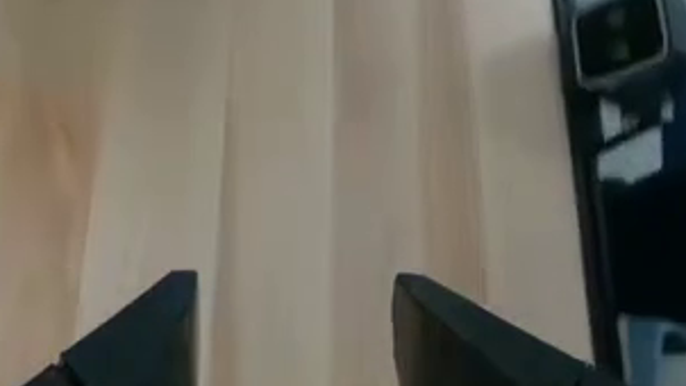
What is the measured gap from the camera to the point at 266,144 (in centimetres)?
26.2

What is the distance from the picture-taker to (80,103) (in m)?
0.22

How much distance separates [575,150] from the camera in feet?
1.24

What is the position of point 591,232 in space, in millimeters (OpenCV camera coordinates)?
(114, 18, 366)

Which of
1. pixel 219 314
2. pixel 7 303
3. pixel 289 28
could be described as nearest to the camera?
pixel 7 303

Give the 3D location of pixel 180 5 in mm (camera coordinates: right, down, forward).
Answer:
(-58, -66, 253)

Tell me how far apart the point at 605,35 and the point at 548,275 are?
4.77 inches

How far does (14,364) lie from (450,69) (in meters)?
0.23

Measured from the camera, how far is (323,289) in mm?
262

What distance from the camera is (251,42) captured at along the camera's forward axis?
0.27 m

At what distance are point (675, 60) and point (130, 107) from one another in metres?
0.25

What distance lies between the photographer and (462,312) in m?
0.09

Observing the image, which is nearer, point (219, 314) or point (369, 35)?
point (219, 314)

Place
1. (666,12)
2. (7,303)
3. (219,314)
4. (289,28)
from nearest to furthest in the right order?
(7,303), (219,314), (289,28), (666,12)

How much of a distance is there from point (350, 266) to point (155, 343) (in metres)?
0.20

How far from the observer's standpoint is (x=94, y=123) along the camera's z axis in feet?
0.73

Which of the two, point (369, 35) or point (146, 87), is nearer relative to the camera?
point (146, 87)

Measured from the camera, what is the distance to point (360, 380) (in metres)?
0.26

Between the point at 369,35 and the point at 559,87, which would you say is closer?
the point at 369,35

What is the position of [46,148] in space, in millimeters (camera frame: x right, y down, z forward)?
(-89, -13, 210)

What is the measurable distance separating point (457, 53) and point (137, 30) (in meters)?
0.16

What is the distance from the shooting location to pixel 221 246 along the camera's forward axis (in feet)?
0.79

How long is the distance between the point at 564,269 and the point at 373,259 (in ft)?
0.37
